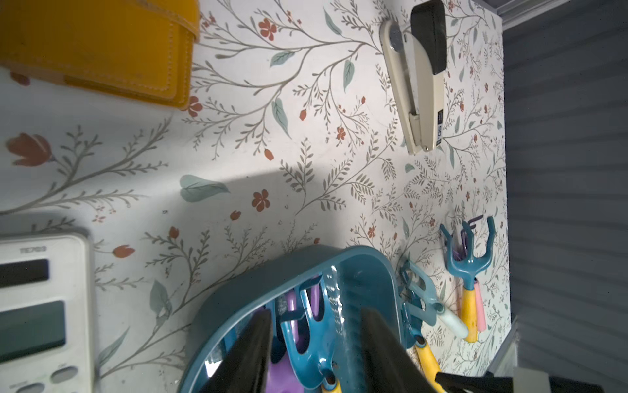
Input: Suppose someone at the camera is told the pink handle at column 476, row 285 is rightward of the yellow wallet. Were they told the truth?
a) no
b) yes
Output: b)
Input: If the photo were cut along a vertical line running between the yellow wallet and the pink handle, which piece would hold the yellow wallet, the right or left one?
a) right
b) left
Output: b)
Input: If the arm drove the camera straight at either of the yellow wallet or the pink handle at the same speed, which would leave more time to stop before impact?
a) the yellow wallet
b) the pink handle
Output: b)
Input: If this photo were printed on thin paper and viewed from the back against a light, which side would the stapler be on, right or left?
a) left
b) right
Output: a)
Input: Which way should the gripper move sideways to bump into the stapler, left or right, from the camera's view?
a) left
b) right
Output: b)
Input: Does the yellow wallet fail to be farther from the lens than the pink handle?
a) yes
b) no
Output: a)
